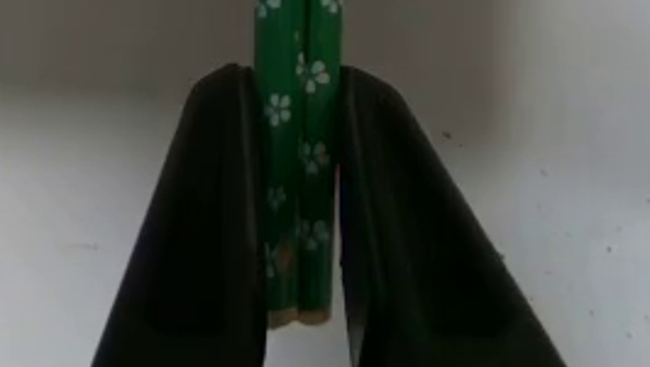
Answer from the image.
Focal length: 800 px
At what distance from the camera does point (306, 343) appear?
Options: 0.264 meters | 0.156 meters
0.156 meters
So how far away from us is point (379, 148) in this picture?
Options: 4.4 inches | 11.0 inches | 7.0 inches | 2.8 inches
4.4 inches
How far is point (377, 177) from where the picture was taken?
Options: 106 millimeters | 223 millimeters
106 millimeters
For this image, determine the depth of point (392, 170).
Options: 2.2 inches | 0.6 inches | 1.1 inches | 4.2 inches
4.2 inches
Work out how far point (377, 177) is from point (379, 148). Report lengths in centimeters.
0.7 centimeters
